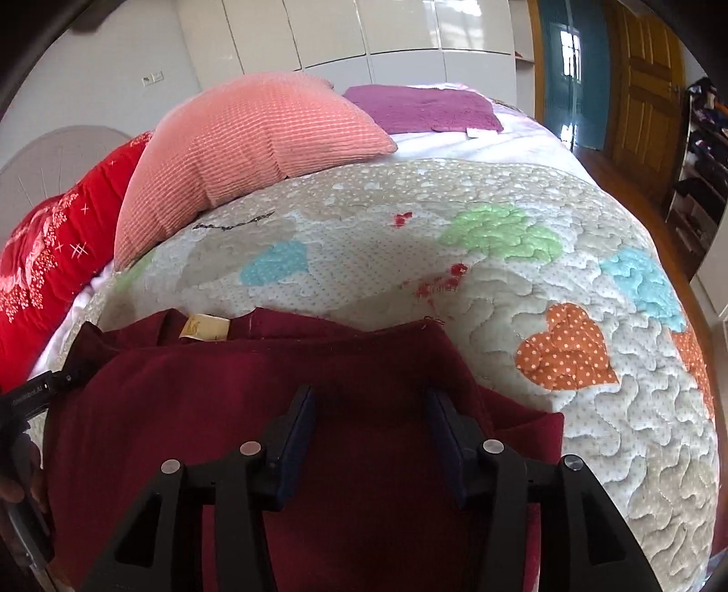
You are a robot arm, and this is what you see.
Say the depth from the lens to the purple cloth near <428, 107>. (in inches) 16.1 inches
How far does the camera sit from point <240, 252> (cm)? 24.3 centimeters
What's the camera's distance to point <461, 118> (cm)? 37.9 centimeters
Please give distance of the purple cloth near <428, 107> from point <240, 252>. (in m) 0.446 meters
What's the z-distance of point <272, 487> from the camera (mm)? 63 millimeters
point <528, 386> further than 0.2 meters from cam no
